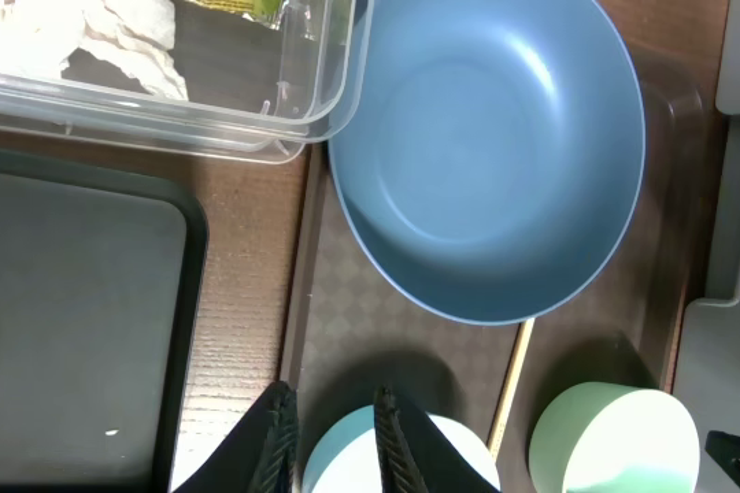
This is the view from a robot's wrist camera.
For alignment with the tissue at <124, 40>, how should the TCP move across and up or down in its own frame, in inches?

3.8 inches left, then 2.7 inches up

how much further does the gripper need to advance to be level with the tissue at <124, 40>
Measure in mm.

About 161 millimetres

